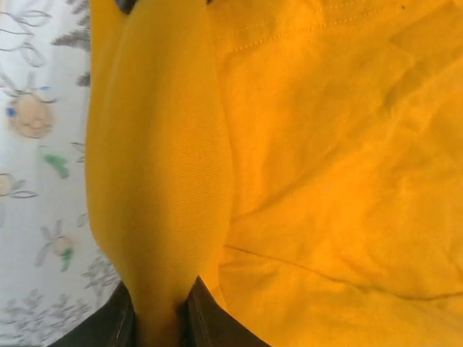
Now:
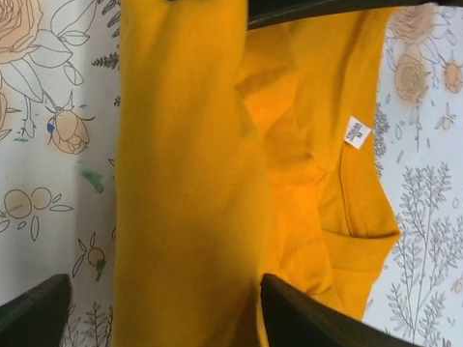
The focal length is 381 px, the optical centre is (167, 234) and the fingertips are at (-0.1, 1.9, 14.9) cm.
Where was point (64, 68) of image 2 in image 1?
[24, 50]
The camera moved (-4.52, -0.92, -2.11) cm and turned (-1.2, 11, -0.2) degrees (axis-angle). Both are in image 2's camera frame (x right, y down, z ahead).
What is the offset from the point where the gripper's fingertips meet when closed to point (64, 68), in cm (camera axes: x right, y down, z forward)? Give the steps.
Match in image 1: (24, 50)
Lens distortion: small
With the camera's turn undone = (24, 50) rotated by (1.2, -11, 0.2) degrees = (-69, 20)
Parallax in x = -69 - 64 = -133 px
Pixels from centre = -69 - 167 = -236 px
Depth = (focal length · move right - pixels from centre · move ahead) / parallax = (381 · (-4.52) - (-236) · (-2.11)) / (-133) = (-1722.12 - 497.96) / (-133) = -2220.08 / (-133) = 16.7 cm
Right of the camera = (x - centre x) · depth / focal length = (64 - 167) · 16.7 / 381 = -4.5 cm
Down from the camera = (y - centre y) · depth / focal length = (68 - 234) · 16.7 / 381 = -7.3 cm
From the fingertips = (right, down, depth) - fingertips = (-4.5, -7.3, 16.7) - (-0.1, 1.9, 14.9) = (-4.4, -9.2, 1.8) cm
If I closed now, would that point be between the fingertips? no
